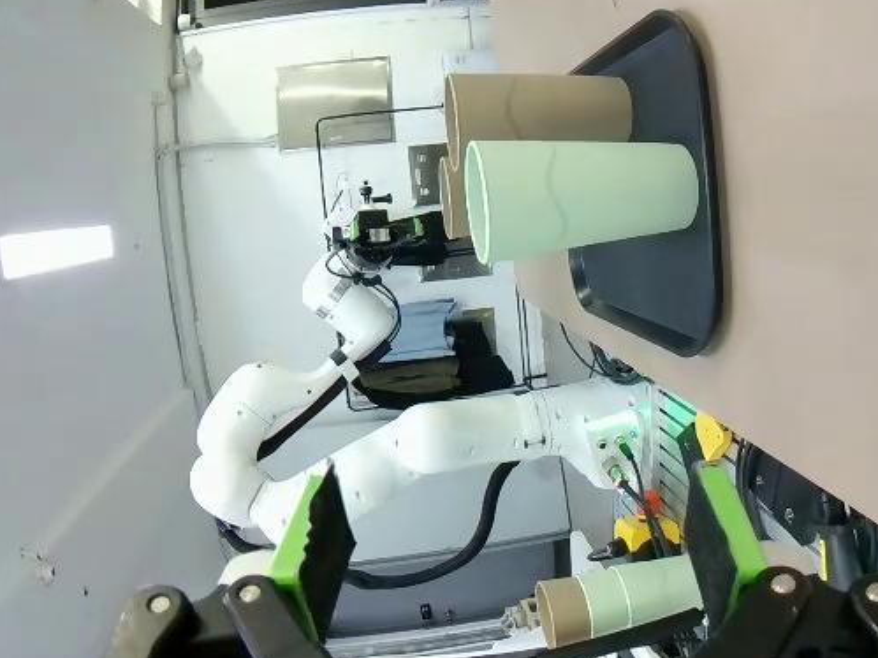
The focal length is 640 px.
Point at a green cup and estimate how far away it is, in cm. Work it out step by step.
Location: (579, 201)
Edges: (581, 141), (581, 245)
Apparent size = 245 - 141 = 104 px
True size ≈ 7.2 cm
Depth = focal length * true size / apparent size = 640 * 7.2 / 104 = 44.3 cm
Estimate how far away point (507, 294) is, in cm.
438.5
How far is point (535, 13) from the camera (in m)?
0.799
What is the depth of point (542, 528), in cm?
451.0
